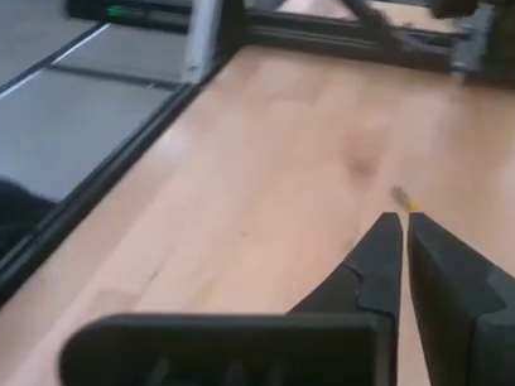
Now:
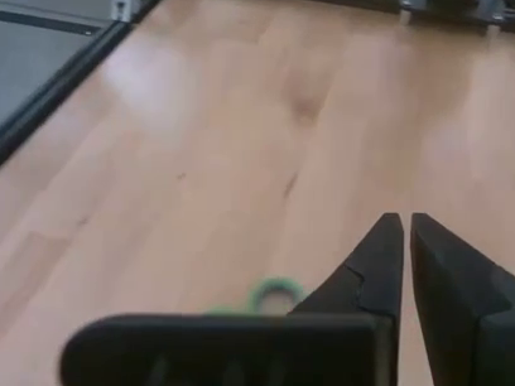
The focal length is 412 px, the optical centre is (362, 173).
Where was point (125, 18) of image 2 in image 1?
[196, 80]
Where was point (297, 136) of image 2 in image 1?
[354, 196]
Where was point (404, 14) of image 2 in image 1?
[456, 75]
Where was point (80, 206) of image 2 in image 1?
[147, 261]
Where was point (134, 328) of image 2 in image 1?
on the gripper
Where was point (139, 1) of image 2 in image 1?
[209, 65]
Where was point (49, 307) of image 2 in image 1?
hidden
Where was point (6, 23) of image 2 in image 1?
[83, 78]
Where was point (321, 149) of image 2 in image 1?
[377, 209]
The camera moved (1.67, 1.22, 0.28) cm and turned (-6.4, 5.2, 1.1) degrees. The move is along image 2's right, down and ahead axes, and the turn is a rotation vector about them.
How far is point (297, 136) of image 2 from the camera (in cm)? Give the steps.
Same point in image 1: (354, 196)
Lens distortion: small
With the camera's turn undone = (354, 196) rotated by (6.4, -5.2, -1.1) degrees = (316, 150)
Disparity in x = 316 - 297 = 19 px
Pixels from centre = 316 - 362 = -46 px
Depth = (focal length * move right - pixels from centre * move ahead) / disparity = (412 * 1.67 - (-46) * 0.28) / 19 = (688.04 - (-12.88)) / 19 = 700.92 / 19 = 36.9 cm
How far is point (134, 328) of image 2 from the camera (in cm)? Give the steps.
Same point in image 1: it moves with the camera, so can't triangulate
Estimated depth ~ 3.4 cm
